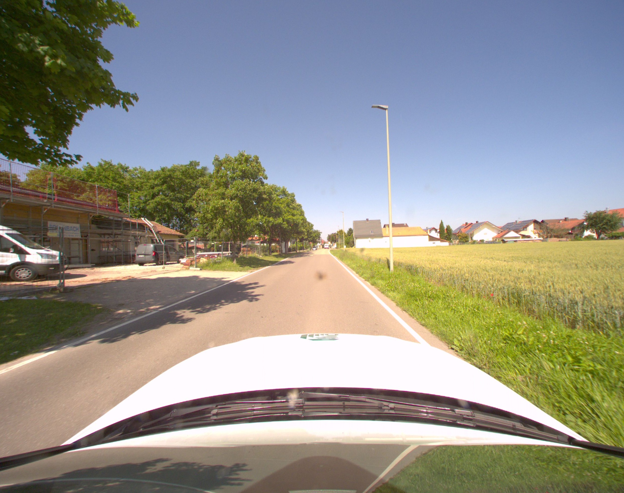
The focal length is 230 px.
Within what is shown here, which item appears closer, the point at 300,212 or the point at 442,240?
the point at 300,212

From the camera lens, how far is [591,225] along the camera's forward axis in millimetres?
78719

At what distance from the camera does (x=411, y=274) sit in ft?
32.3

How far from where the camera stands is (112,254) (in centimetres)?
2118

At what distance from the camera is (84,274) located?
12.7 meters

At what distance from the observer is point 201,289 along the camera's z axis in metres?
8.86

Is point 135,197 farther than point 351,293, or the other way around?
point 135,197

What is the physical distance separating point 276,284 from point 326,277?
262 centimetres

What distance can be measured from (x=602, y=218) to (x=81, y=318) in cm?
12059

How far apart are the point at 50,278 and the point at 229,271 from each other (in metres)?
8.05

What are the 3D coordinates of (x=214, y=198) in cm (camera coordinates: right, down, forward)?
(-714, -321, 1632)

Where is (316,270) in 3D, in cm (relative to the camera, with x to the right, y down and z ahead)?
(2, 153, 1445)

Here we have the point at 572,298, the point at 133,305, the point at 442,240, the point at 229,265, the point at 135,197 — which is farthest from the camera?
the point at 442,240

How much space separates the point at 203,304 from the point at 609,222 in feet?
381

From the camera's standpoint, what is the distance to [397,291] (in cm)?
671

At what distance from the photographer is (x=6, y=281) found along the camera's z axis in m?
9.91

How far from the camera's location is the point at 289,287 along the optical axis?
886 cm

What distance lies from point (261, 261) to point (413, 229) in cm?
6696

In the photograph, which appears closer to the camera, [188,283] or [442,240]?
[188,283]

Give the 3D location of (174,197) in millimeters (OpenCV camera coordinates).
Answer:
(-23219, -7729, 38206)

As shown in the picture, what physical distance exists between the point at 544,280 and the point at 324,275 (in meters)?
8.30

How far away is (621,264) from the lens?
8.15m

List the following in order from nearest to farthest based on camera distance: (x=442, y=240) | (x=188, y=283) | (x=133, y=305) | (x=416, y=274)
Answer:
(x=133, y=305)
(x=416, y=274)
(x=188, y=283)
(x=442, y=240)
